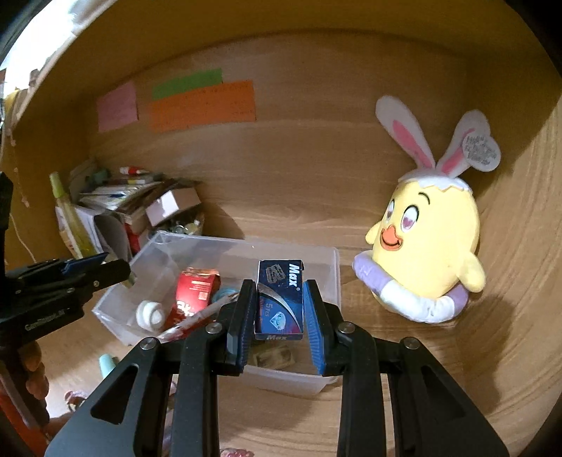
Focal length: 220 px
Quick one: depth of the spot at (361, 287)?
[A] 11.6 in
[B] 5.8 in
A
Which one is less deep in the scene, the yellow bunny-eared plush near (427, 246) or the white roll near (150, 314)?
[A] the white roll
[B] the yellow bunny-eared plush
B
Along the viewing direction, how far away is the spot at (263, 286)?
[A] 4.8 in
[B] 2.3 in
A
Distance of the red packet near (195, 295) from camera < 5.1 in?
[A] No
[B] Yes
A
